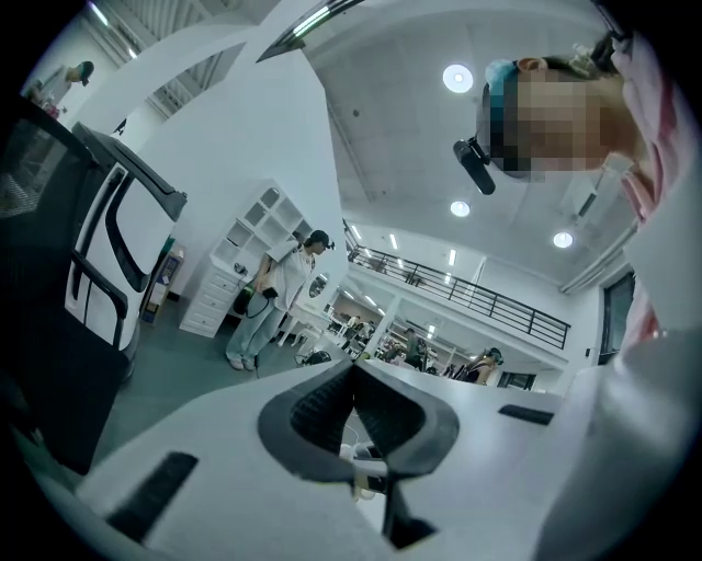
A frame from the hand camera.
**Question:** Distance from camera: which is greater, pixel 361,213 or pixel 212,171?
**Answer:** Pixel 361,213

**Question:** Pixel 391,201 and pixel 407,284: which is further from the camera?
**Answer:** Pixel 391,201

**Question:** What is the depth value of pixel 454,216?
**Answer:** 5.06 meters

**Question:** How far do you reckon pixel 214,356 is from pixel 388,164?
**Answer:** 6.72 meters

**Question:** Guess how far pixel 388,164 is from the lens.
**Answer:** 5.11 meters

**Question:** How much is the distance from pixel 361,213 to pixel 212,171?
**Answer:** 6.29 meters

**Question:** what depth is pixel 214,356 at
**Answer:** 1.20 meters

